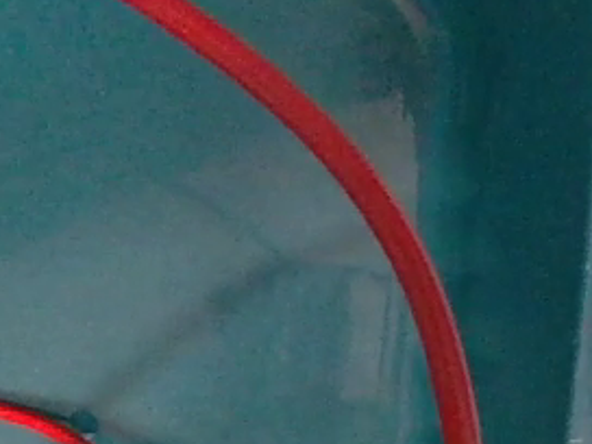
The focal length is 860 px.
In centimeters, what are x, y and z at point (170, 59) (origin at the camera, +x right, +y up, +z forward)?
(-2.5, 3.2, 17.5)

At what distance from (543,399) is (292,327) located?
0.064 m

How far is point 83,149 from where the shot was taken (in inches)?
6.81

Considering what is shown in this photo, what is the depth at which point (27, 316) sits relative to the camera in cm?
16.9

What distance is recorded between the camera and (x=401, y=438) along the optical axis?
0.166 meters

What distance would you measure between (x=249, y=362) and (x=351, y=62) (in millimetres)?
63

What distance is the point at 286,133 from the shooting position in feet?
0.569

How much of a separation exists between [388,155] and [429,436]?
5.6 centimetres

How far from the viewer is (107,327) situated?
0.556ft

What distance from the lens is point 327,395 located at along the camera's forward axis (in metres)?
0.168

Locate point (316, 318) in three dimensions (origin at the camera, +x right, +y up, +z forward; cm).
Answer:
(0.4, -1.9, 17.0)

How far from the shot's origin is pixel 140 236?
0.171 m

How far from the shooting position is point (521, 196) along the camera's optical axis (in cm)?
13.5

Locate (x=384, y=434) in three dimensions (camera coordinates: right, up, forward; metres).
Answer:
(0.018, -0.042, 0.167)

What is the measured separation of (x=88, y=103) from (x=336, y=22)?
0.052 meters

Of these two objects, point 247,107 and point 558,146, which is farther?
point 247,107

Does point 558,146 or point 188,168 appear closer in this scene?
point 558,146

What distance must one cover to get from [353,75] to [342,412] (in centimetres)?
6.8

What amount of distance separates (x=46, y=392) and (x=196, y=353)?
0.100 feet

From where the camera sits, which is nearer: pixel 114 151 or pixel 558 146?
pixel 558 146

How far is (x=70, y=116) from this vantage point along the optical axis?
174 millimetres
